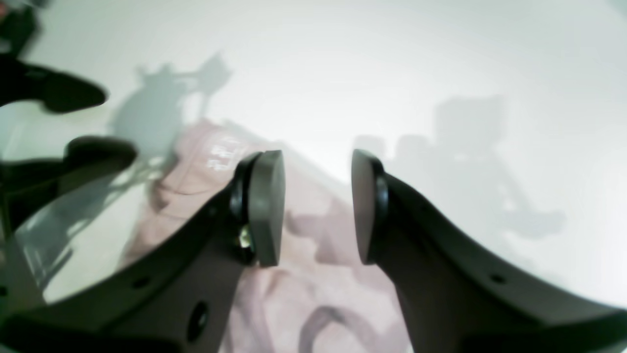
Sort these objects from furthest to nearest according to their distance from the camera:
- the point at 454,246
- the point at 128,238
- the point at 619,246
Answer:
the point at 128,238, the point at 619,246, the point at 454,246

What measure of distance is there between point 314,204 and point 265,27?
0.185m

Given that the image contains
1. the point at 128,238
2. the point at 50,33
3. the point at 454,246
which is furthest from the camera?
the point at 50,33

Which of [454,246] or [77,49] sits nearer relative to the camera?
[454,246]

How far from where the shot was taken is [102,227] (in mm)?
296

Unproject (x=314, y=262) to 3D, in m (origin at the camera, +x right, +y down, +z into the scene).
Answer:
(0.000, 0.068, 0.215)

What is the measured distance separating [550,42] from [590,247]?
0.463ft

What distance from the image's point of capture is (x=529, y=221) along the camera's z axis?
17.6cm

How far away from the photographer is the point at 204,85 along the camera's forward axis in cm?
28.0

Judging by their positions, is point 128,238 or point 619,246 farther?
point 128,238

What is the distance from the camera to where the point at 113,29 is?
0.345 meters

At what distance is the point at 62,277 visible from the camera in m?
0.303

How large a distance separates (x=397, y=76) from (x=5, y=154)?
538 mm

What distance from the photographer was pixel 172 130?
0.285 m

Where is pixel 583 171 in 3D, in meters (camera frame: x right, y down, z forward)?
(0.173, -0.004, 0.170)

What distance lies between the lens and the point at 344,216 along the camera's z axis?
21.4 centimetres

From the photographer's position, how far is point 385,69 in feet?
0.727

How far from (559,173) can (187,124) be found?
0.315m

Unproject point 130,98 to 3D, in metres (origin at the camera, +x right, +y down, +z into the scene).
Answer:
(-0.216, -0.092, 0.313)

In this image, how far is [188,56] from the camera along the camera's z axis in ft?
0.967

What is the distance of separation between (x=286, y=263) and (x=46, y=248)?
0.317 metres

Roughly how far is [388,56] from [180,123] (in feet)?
0.705

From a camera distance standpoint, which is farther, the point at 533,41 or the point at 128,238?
the point at 128,238
